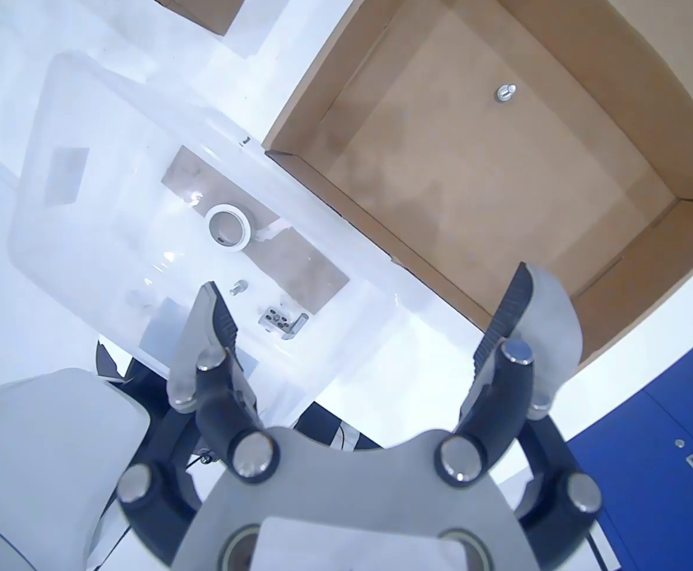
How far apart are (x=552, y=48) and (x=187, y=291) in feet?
1.382

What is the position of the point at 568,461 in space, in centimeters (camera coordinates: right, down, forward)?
(5.9, 4.7, 7.3)

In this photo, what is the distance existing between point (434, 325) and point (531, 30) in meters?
0.278

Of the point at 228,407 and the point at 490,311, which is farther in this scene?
the point at 490,311

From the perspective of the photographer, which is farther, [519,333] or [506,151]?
[506,151]

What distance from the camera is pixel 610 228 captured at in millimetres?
249

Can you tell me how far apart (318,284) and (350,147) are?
142 millimetres

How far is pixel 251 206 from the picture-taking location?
0.932ft

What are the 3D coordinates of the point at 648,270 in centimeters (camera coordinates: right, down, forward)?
(26.2, -1.2, 22.4)

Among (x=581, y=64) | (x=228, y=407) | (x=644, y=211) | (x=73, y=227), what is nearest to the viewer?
(x=228, y=407)

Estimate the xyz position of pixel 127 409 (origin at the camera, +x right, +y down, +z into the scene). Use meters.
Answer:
(-0.285, 0.163, 0.368)

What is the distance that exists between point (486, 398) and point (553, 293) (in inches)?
1.73

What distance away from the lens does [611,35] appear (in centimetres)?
15.9

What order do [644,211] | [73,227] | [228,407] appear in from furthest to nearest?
[73,227] > [644,211] > [228,407]

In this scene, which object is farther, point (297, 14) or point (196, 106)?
point (196, 106)

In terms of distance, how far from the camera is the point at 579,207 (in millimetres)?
245

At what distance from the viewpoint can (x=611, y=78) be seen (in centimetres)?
18.6

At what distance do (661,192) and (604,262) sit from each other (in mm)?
80

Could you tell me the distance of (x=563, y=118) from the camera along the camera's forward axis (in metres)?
0.219

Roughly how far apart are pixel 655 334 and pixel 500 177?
0.254 metres

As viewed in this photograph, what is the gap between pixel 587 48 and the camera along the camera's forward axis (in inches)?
7.03

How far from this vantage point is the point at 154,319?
28.7 cm

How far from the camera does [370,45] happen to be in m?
0.209
